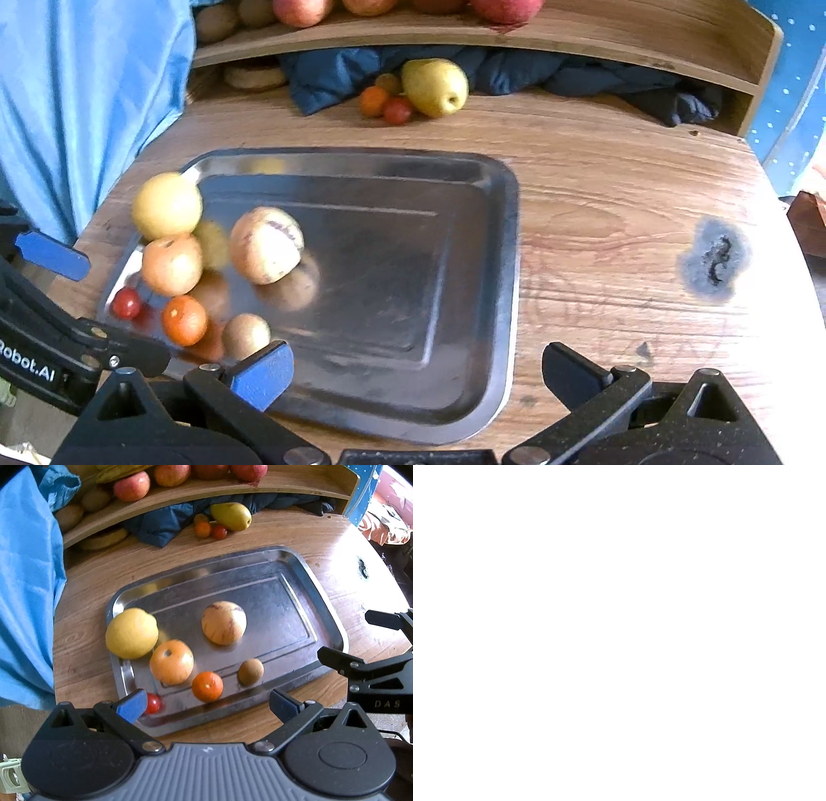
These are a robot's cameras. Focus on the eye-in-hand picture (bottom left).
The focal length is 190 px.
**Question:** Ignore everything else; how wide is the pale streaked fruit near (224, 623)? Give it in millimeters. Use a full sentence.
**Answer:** To fit around the pale streaked fruit near (224, 623), the fingers should spread 50 millimeters.

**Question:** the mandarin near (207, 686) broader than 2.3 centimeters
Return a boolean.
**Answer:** true

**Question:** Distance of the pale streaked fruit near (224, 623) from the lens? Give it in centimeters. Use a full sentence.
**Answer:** From the viewpoint of this photo, the pale streaked fruit near (224, 623) is 20.0 centimeters away.

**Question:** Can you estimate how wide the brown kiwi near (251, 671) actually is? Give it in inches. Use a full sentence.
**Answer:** Measured across, the brown kiwi near (251, 671) comes to 1.3 inches.

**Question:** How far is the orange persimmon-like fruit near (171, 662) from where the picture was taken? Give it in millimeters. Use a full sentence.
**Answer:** The depth of the orange persimmon-like fruit near (171, 662) is 192 millimeters.

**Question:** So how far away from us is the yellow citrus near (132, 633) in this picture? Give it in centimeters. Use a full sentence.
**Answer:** In this image, the depth of the yellow citrus near (132, 633) is roughly 19.2 centimeters.

